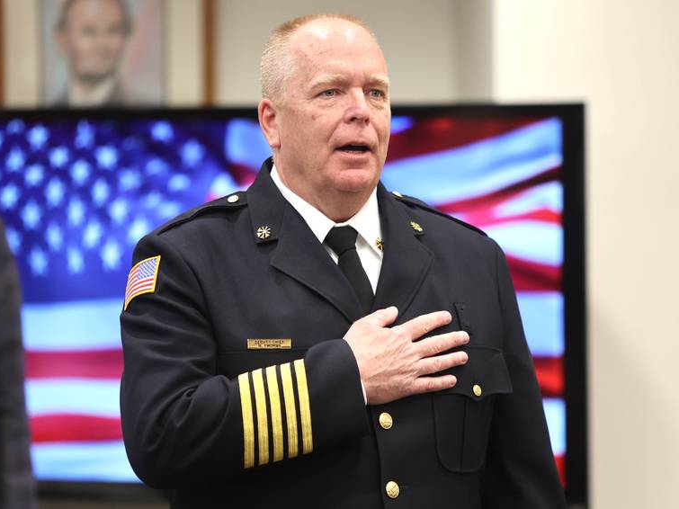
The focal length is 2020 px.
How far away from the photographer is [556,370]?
19.5ft

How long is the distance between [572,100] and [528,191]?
325 mm

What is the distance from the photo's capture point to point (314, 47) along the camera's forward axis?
3180 mm

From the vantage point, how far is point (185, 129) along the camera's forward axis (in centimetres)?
611

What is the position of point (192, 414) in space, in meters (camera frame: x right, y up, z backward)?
(-0.20, -0.22, -2.72)

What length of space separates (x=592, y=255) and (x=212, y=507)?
3304 millimetres

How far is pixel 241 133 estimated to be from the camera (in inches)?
239

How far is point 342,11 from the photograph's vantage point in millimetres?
7297

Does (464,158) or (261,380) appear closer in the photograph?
(261,380)

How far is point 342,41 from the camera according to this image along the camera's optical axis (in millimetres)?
3152

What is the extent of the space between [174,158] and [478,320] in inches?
119

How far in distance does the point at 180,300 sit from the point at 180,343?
0.11 m

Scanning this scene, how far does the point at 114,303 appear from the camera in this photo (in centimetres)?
611

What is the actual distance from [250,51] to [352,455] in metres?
4.53

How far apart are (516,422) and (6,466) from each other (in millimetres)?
1548

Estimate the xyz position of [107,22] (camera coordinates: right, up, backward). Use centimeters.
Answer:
(-83, 83, -727)

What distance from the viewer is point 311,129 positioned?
3.16 metres

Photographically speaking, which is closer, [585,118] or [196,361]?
[196,361]

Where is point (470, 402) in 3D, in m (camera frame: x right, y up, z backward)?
(0.20, -0.23, -3.07)

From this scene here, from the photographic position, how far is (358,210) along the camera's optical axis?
3258mm

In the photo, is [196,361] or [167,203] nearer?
[196,361]
